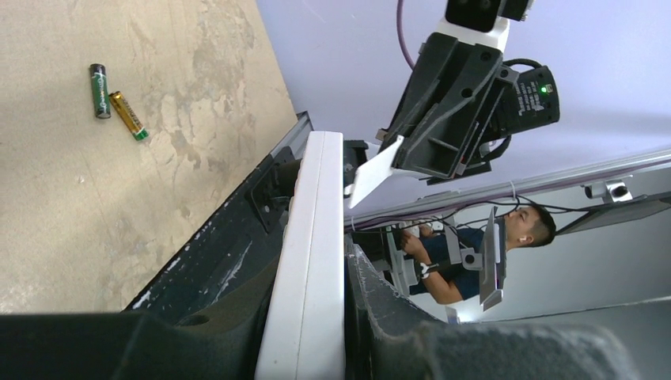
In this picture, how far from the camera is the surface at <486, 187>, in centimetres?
80.3 cm
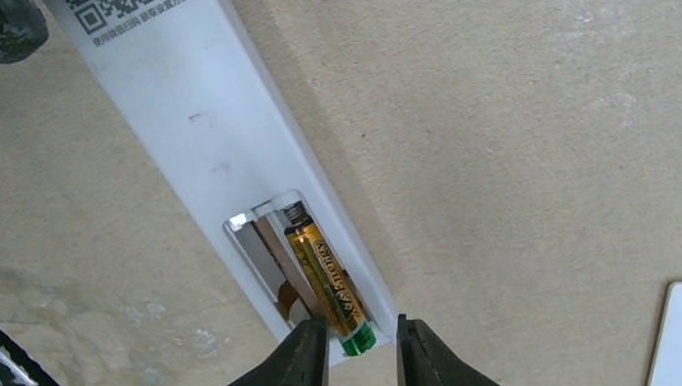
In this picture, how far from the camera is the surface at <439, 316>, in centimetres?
19.3 cm
